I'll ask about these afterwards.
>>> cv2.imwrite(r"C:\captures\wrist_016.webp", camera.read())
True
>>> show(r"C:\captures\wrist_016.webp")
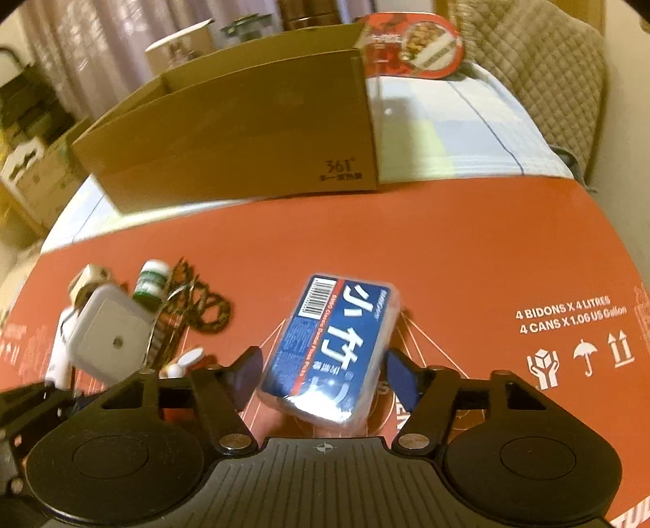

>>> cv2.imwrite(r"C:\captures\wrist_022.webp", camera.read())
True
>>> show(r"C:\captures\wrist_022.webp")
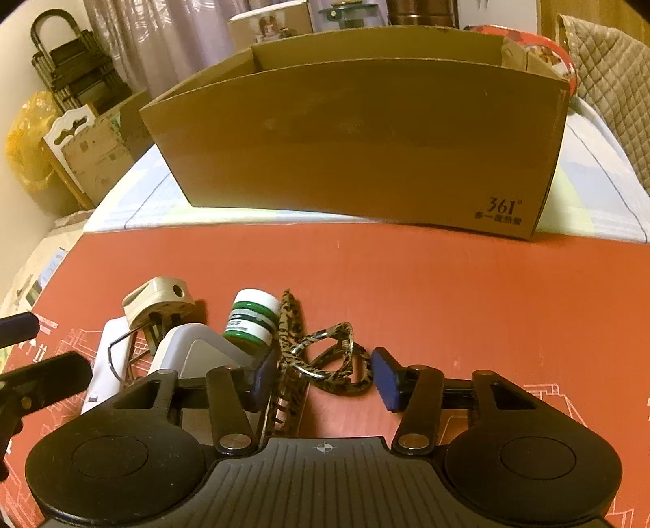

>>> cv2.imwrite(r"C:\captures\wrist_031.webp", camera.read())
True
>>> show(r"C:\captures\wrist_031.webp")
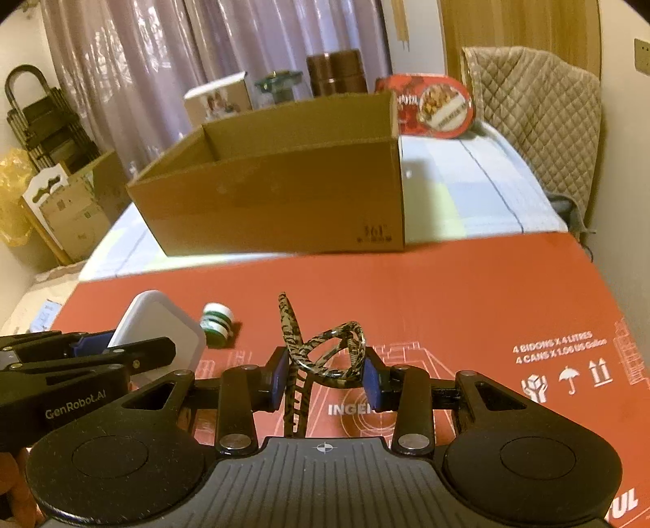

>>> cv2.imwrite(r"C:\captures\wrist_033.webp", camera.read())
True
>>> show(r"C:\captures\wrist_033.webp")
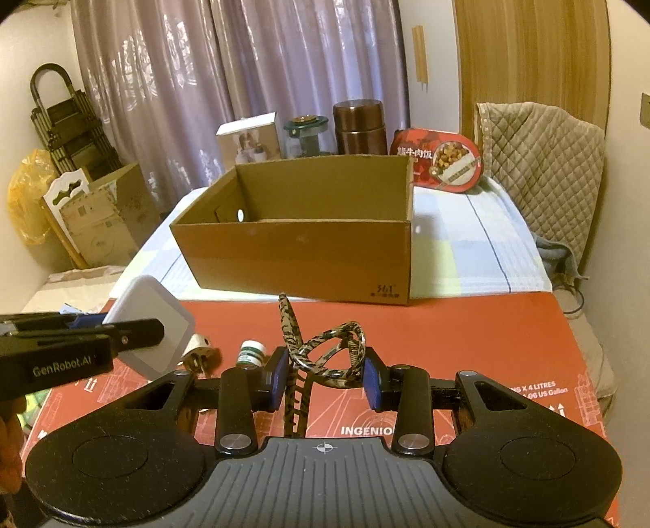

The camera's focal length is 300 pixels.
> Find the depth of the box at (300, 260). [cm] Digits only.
38
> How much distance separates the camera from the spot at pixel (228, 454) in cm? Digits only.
5
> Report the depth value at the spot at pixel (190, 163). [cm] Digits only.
160
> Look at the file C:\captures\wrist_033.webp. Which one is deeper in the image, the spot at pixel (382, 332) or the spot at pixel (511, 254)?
spot at pixel (511, 254)
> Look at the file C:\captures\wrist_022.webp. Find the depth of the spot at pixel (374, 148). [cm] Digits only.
19
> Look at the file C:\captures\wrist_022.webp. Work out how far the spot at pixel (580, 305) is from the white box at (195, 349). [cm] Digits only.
24
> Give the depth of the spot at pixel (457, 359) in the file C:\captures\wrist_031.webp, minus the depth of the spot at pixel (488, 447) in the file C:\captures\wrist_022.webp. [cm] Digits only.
17
